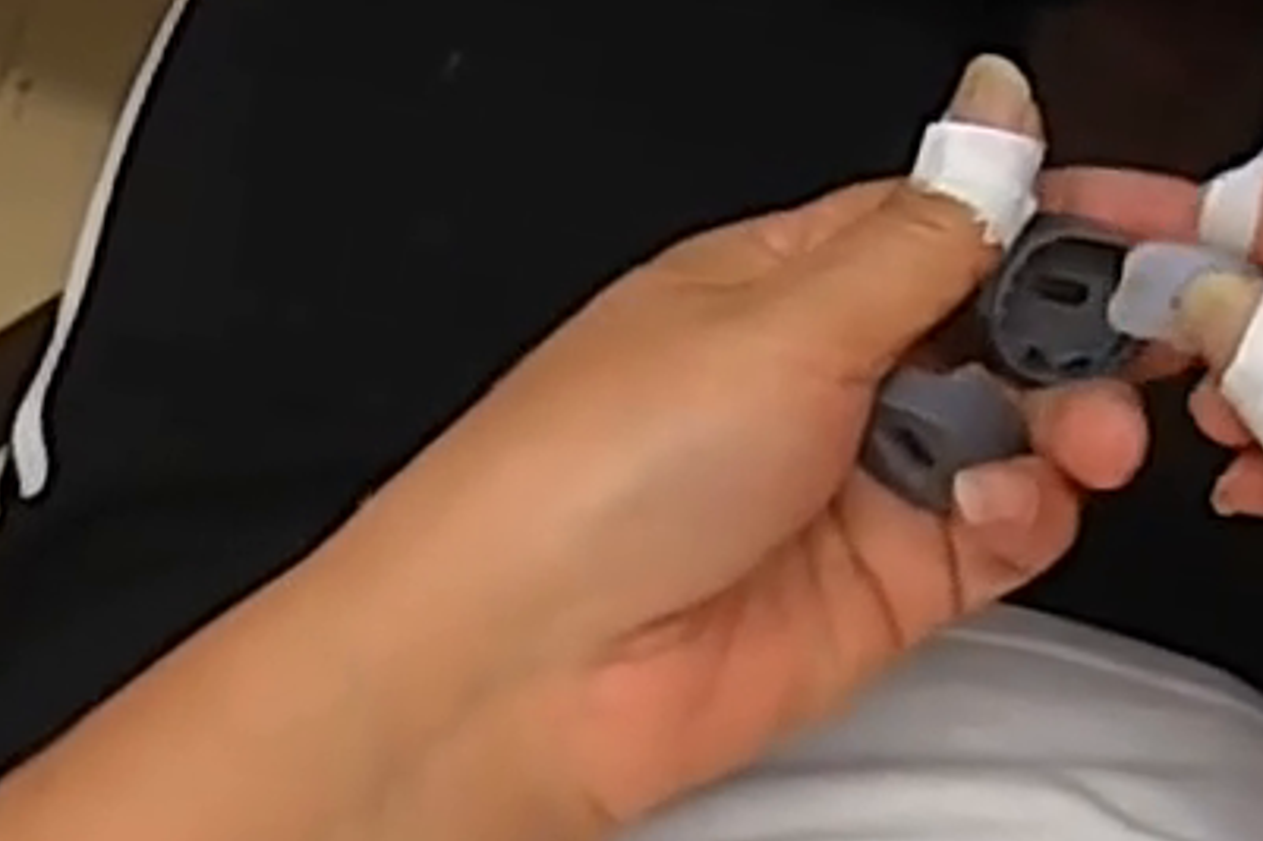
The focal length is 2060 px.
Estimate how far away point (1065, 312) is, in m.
0.324
